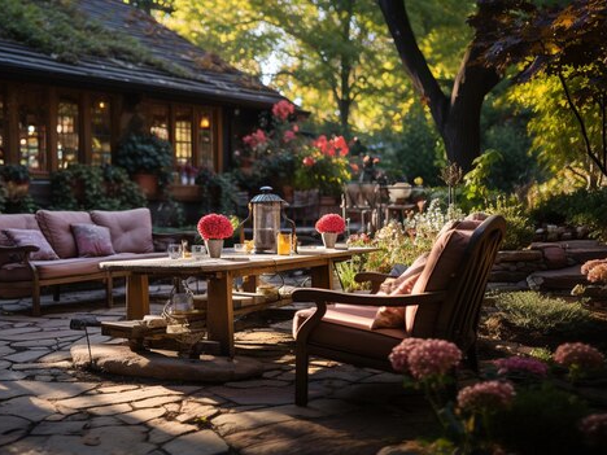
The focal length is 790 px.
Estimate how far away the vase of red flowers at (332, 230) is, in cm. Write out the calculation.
Opposite edges: (330, 212), (330, 248)
Physical size ~ 34.2 cm
Size in pixels = 248 - 212 = 36 px
Depth = focal length * physical size / size in pixels = 790 * 34.2 / 36 = 750.5 cm
